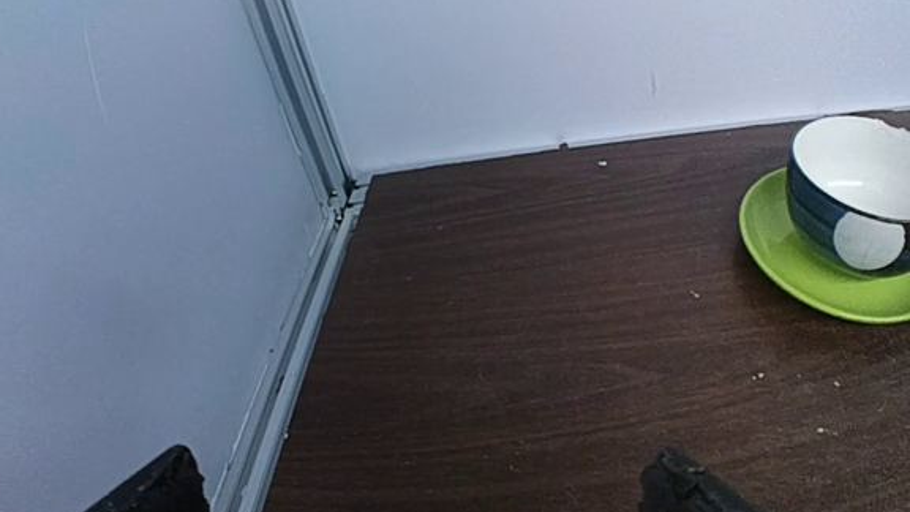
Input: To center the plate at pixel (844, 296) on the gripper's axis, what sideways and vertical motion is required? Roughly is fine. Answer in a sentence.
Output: You'd move 24 cm to the right and 5 cm down.
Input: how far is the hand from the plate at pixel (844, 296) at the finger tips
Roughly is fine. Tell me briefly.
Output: 27 cm in a straight line.
